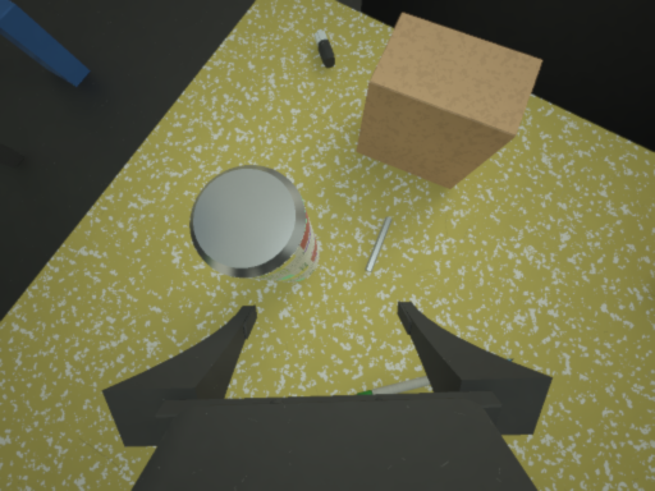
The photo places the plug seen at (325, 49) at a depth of 25.8 cm.
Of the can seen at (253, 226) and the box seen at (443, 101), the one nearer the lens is the can.
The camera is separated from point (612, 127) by 48.4 cm.
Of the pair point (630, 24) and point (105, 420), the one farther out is point (630, 24).
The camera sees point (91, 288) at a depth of 23.4 cm.
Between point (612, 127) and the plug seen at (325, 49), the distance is 62.3 cm.
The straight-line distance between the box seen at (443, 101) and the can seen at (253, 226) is 15.4 cm.
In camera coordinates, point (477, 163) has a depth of 19.4 cm.
